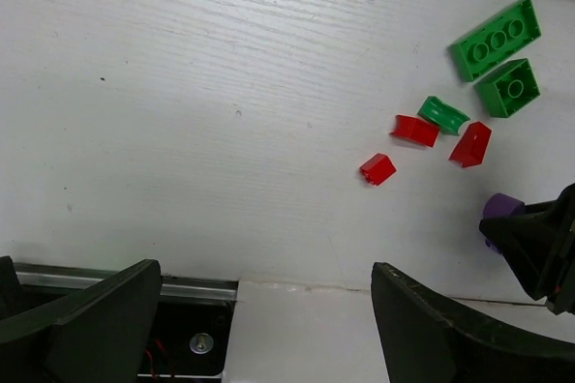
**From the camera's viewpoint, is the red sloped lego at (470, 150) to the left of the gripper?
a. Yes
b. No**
b

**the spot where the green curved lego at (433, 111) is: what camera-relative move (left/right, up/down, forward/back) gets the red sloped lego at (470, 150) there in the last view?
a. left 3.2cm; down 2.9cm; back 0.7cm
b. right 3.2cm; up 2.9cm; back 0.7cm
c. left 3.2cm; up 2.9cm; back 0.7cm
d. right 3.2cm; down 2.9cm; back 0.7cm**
c

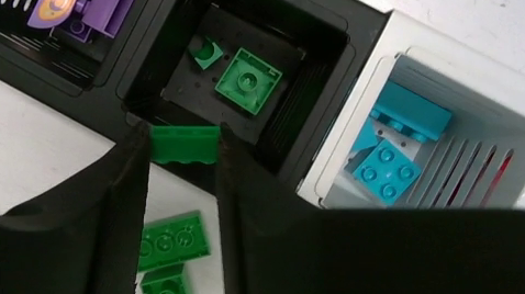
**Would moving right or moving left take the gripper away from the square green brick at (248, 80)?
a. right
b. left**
b

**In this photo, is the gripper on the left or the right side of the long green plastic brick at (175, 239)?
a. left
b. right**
b

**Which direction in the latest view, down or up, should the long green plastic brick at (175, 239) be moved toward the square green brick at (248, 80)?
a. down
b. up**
b

